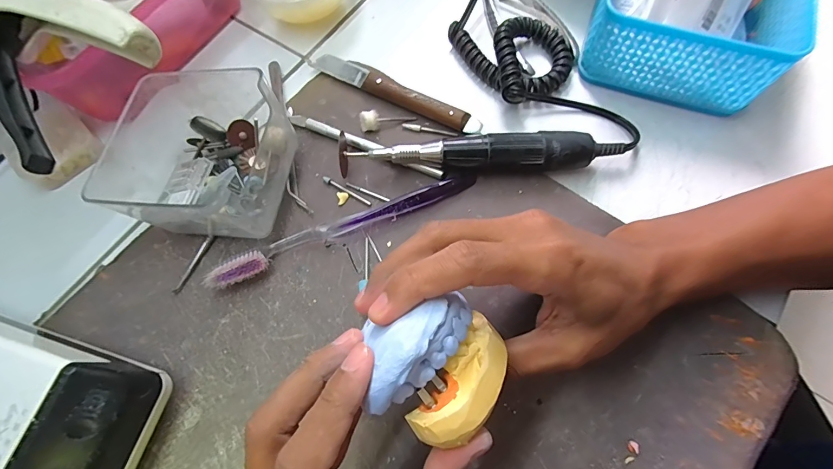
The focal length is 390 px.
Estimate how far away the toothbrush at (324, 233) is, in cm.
26.9
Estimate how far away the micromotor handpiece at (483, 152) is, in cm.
28.1
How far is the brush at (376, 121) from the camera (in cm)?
30.5
